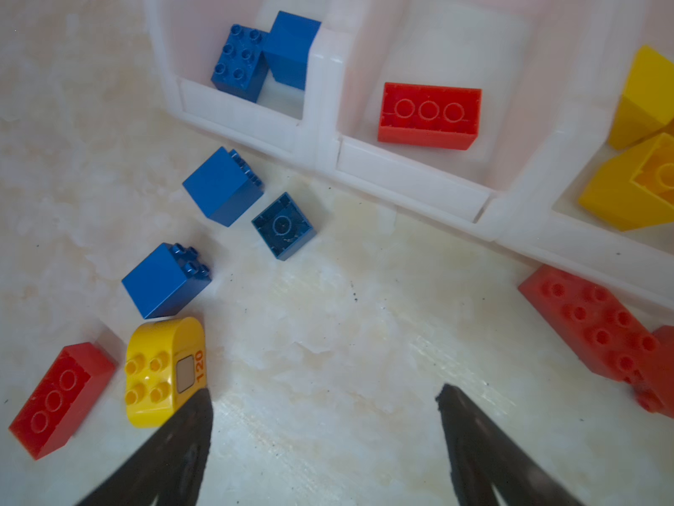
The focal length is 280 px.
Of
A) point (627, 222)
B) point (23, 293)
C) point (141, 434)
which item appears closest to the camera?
point (627, 222)

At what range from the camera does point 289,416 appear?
0.20 metres

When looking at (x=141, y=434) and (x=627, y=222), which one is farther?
(x=141, y=434)

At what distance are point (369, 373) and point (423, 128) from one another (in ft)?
0.53

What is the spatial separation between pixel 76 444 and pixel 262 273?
18.6cm

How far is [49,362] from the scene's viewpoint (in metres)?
0.22

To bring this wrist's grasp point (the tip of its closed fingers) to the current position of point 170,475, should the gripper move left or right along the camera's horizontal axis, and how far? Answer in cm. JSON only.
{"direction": "left", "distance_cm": 4.1}

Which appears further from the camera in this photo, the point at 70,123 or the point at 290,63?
the point at 70,123

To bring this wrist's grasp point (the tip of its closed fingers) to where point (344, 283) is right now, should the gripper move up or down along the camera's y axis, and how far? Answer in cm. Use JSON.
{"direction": "up", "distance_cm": 2.8}

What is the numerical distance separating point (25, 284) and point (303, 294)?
240mm

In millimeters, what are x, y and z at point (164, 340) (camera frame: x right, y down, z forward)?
(-111, 52, 177)

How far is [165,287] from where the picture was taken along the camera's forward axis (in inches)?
7.30

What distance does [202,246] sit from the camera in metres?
0.22

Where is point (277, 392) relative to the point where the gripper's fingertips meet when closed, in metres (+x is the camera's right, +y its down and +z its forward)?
(-0.039, 0.044, 0.106)

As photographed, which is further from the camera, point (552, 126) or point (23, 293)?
point (23, 293)

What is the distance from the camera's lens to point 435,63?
0.22 m

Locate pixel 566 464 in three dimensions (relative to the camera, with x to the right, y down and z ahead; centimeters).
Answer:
(14.1, 12.2, 18.5)

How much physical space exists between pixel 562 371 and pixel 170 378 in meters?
0.25

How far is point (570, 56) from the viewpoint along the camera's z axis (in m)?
0.14

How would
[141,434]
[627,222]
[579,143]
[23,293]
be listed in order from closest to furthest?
[579,143], [627,222], [141,434], [23,293]

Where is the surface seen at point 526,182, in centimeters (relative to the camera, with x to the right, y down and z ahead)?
(9.5, -3.3, 14.7)

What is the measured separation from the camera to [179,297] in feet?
0.65

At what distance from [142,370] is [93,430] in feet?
0.30

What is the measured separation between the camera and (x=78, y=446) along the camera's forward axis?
0.21m

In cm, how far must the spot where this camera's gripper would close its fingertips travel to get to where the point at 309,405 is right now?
11.6

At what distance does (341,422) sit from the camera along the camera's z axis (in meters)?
0.20
